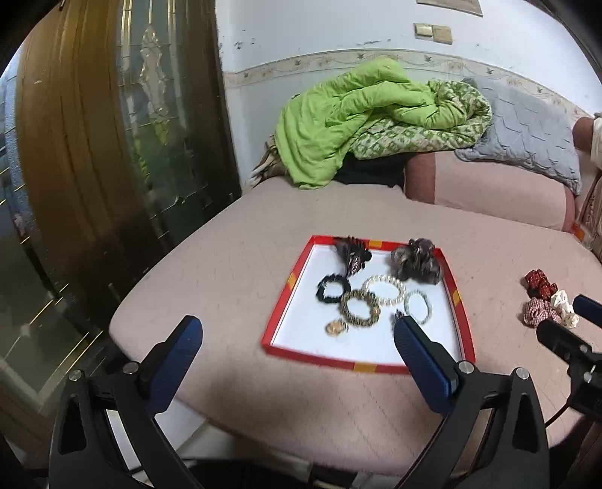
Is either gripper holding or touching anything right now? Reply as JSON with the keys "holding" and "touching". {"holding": null, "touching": null}
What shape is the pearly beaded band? A round ring
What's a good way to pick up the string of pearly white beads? Pinch it gently, without tugging
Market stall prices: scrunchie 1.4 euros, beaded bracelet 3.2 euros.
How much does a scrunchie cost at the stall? A scrunchie costs 1.4 euros.
Answer this for the image: the red-rimmed white tray seen at (459, 312) closer to the camera than point (116, 361)? yep
